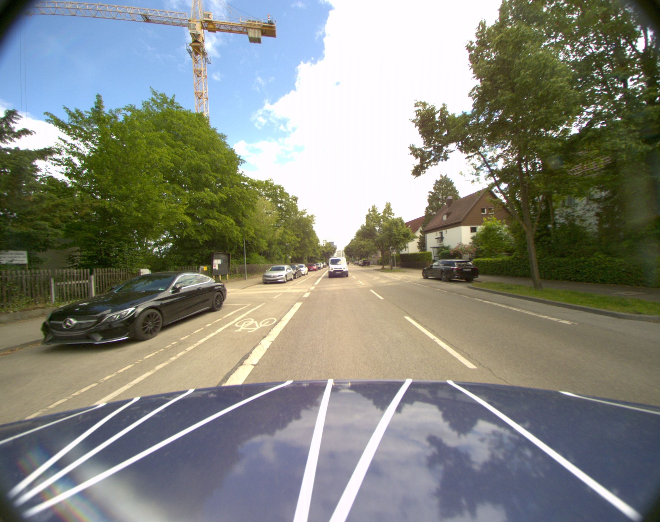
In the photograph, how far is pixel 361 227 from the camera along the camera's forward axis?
3544cm

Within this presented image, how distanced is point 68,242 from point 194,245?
7.92m

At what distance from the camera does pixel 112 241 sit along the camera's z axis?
9.23 metres

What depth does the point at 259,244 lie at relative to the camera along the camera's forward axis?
24.0 metres

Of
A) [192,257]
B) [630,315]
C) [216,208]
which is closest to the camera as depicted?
[630,315]

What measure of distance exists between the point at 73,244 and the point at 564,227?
22.3 meters

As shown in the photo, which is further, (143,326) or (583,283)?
(583,283)

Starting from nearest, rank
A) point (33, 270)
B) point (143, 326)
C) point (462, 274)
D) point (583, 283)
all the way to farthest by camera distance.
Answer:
point (143, 326) → point (33, 270) → point (583, 283) → point (462, 274)

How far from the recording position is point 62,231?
7.30m

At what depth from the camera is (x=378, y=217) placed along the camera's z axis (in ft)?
123

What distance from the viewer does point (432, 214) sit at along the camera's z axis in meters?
46.1

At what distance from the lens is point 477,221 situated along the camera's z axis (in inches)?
1256

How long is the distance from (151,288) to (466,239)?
3487cm

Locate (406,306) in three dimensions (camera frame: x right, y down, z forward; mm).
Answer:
(2609, 1470, 8010)

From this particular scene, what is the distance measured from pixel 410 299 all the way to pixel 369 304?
1.89 m

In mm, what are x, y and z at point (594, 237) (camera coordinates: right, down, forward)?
(14953, -1452, 13175)

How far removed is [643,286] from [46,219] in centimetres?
2048

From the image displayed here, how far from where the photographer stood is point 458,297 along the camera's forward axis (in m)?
9.48

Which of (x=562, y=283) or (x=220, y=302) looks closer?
(x=220, y=302)

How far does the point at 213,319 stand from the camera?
725 cm

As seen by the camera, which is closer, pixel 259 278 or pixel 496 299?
pixel 496 299

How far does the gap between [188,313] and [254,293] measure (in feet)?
23.0

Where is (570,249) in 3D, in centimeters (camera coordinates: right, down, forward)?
(1212, -73, 1174)
